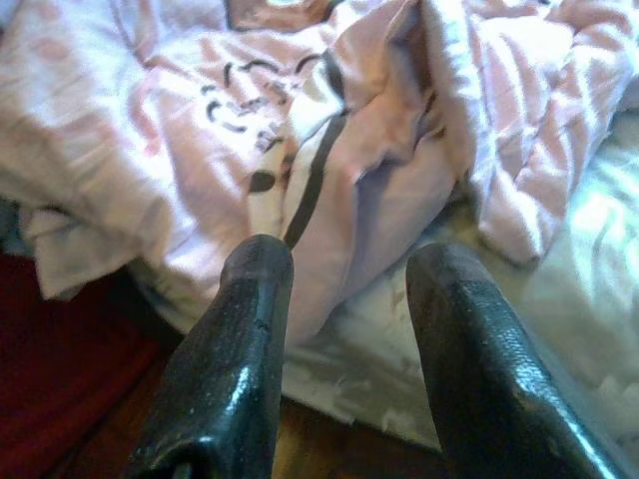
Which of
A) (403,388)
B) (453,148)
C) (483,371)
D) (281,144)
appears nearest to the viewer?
(483,371)

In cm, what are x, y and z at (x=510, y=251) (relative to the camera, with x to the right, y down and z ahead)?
(12.4, 0.9, 25.8)

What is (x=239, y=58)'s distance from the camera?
1.223 feet

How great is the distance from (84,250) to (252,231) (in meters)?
0.147

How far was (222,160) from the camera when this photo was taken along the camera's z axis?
0.944 ft

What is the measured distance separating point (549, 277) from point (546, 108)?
0.401ft

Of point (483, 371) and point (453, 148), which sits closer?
point (483, 371)

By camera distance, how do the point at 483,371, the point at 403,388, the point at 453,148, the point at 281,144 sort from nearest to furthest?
1. the point at 483,371
2. the point at 453,148
3. the point at 281,144
4. the point at 403,388

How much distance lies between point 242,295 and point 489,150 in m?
0.231

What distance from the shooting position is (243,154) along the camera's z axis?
292mm

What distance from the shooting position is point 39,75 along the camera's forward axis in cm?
26.8

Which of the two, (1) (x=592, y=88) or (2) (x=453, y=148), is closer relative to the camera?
(2) (x=453, y=148)

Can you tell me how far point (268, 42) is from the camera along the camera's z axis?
1.293 feet

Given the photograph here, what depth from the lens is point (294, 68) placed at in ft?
1.210

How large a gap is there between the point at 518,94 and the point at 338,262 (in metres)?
0.180

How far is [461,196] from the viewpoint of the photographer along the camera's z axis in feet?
0.880

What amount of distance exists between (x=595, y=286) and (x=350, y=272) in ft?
0.530

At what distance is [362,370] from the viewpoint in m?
0.346

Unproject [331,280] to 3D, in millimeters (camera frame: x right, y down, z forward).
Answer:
(8, 27, 261)

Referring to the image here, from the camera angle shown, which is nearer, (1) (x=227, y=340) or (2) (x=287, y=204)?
(1) (x=227, y=340)

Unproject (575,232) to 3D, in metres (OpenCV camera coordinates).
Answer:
(0.179, -0.005, 0.278)

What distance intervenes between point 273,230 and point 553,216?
7.47 inches

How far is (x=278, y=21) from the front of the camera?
0.421m
